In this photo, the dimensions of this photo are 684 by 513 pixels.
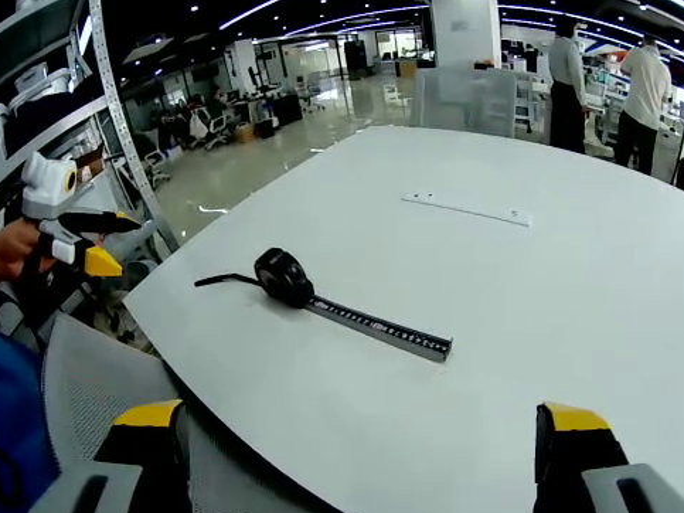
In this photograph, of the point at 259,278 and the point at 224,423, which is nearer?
the point at 224,423

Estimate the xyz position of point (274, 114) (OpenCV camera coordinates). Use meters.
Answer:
(-1.197, -2.482, 4.750)

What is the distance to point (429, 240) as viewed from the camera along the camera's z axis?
537 mm

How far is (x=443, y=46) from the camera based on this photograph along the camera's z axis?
3.988 meters

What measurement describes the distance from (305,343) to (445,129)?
101.5 centimetres

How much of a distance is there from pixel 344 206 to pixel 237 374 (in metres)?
0.449

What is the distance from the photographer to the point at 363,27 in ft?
16.692

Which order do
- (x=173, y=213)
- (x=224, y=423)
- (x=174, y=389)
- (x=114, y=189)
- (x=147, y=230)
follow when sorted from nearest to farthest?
(x=224, y=423), (x=174, y=389), (x=147, y=230), (x=114, y=189), (x=173, y=213)

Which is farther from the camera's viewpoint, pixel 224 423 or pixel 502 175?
pixel 502 175

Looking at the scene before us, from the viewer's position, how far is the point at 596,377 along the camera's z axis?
25.8cm

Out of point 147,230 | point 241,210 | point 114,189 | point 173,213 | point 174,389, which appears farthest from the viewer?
point 173,213

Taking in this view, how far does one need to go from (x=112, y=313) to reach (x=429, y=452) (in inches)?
51.87

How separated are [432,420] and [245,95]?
19.360 feet

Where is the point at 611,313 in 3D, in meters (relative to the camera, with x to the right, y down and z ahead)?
(0.414, 0.085, 0.320)

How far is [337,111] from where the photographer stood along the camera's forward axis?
4914 millimetres

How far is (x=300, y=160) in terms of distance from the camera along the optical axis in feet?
10.892

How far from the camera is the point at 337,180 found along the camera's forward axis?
81.8 centimetres

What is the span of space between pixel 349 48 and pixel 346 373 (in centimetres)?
679.8

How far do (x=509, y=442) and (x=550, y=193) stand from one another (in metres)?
0.606

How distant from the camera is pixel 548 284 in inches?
15.64

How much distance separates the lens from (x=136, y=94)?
4.587 metres

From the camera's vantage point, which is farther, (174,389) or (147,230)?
(147,230)

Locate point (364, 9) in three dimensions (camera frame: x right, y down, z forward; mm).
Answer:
(407, -5204, 4734)
